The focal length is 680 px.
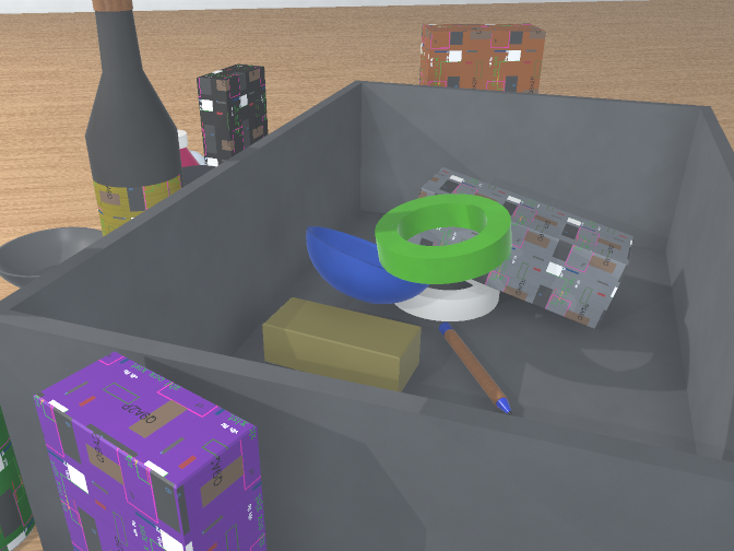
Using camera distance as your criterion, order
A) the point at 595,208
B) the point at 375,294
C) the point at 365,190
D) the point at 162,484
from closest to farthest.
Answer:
the point at 162,484
the point at 375,294
the point at 595,208
the point at 365,190

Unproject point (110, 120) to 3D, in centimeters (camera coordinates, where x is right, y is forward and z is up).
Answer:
(-20.5, 54.0, 12.4)

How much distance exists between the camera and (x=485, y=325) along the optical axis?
0.655 meters

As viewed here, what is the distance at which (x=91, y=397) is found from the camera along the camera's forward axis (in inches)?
10.59

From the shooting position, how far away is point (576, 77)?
5.592ft

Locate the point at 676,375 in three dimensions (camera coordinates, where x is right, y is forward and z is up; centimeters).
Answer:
(26.3, 58.7, -8.5)

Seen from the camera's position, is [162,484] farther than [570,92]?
No

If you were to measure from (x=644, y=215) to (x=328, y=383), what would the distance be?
0.620m

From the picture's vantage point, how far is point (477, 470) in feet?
0.916

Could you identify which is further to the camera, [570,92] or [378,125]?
[570,92]

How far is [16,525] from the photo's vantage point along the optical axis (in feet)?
1.346

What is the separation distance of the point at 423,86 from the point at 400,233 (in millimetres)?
288

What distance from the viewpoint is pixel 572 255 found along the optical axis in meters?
0.622

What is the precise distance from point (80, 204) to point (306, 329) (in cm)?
51.1

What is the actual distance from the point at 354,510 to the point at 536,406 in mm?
274

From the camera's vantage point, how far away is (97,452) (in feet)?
0.833

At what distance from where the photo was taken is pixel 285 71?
1.743m
